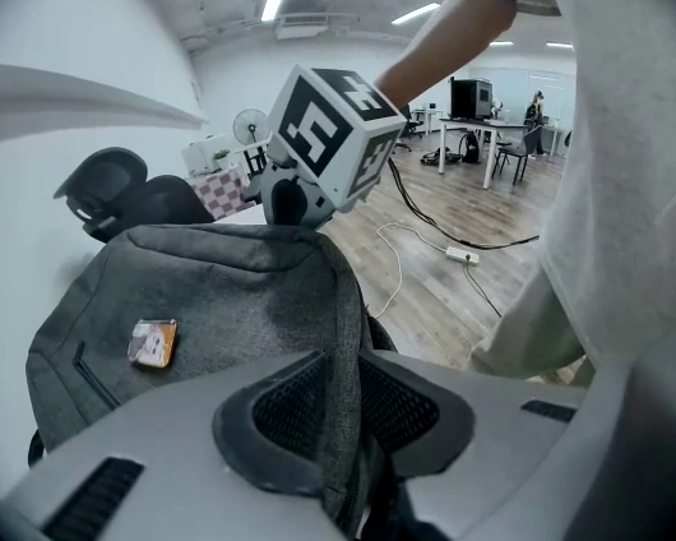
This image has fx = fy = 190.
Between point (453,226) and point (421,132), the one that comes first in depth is point (453,226).
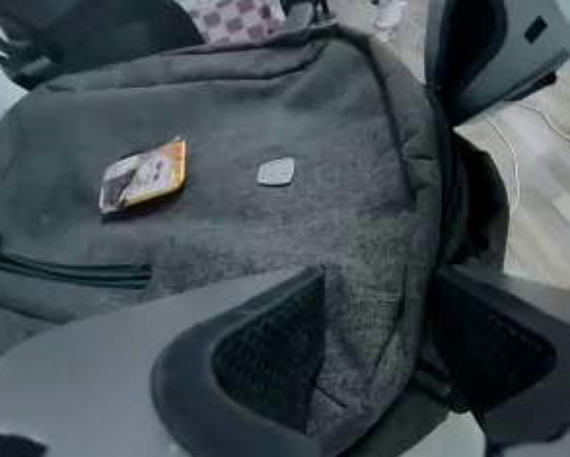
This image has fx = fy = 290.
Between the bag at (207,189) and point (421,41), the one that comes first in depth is the bag at (207,189).
